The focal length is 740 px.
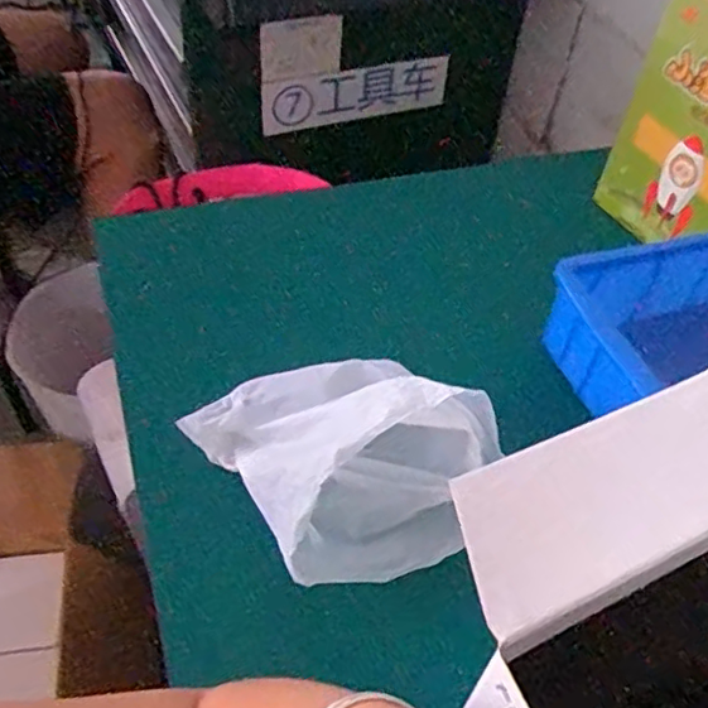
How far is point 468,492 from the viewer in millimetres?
344

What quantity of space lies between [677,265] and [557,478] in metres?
0.27

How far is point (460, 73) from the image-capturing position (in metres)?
1.00

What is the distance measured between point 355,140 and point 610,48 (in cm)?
34.7

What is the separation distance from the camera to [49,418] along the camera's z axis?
3.636 feet

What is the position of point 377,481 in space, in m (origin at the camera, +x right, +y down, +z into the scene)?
(0.015, 0.079, 0.456)

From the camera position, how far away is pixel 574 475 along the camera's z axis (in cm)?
36.0

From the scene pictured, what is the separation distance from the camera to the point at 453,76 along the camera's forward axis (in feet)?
3.28

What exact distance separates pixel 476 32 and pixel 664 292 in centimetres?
55.7

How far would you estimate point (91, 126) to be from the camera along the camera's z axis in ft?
3.40

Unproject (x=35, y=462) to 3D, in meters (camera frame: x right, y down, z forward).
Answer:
(-0.464, 0.159, 1.096)

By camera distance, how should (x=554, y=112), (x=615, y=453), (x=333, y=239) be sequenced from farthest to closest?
1. (x=554, y=112)
2. (x=333, y=239)
3. (x=615, y=453)

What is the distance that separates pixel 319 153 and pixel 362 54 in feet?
0.49

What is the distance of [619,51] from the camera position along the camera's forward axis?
87.2cm

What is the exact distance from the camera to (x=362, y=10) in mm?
874

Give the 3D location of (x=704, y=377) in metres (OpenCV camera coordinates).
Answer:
(0.194, 0.013, 0.399)

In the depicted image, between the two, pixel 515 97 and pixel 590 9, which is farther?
pixel 515 97

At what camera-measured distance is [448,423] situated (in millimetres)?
425

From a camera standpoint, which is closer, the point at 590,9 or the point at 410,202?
the point at 410,202

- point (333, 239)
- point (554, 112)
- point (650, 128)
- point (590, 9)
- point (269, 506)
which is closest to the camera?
point (269, 506)

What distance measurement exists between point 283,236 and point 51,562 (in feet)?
1.93

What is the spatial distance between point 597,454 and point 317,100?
2.305ft

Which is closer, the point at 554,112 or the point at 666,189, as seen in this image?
the point at 666,189
